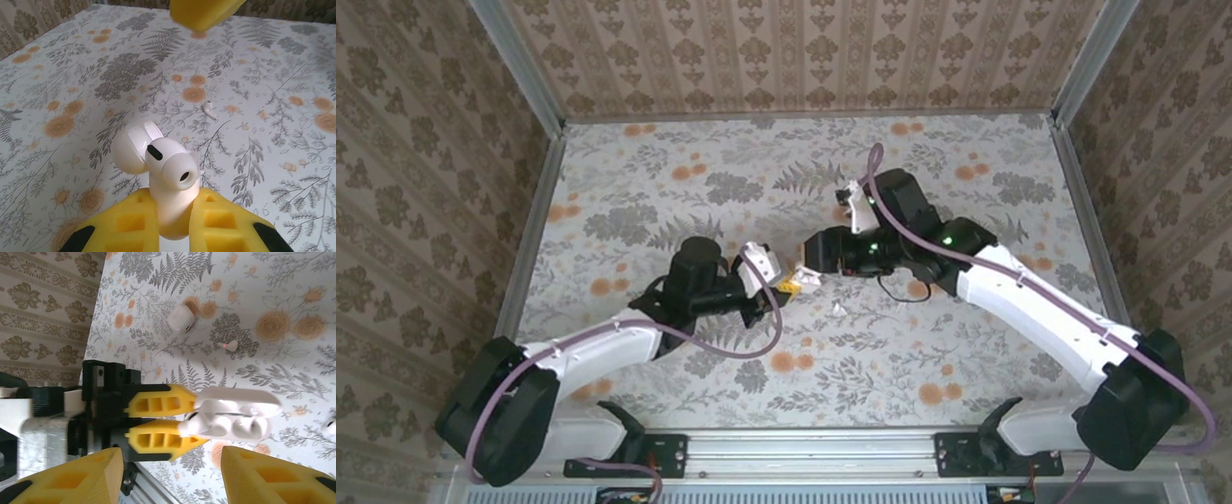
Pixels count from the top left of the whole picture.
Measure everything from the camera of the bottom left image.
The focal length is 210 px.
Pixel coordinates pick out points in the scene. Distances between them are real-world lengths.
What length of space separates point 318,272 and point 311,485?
0.268 metres

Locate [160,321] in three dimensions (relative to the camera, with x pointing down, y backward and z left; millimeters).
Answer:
(-111, -407, 18)

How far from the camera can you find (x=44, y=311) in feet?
1.897

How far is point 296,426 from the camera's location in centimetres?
24.0

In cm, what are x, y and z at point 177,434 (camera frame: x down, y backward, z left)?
(4.4, -15.8, -0.6)

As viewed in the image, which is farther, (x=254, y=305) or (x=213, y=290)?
(x=213, y=290)

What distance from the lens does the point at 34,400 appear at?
0.119 meters

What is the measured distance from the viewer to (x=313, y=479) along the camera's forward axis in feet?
0.200

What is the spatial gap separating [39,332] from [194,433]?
0.613m

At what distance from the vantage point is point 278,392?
25.5 cm

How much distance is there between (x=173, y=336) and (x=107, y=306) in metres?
0.267

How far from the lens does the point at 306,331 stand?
9.43 inches

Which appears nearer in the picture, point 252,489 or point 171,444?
point 252,489

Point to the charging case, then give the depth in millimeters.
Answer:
(235, 420), 149 millimeters

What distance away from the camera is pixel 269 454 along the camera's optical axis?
0.258 m

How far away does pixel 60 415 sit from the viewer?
0.122m

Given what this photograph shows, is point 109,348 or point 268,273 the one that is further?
point 109,348
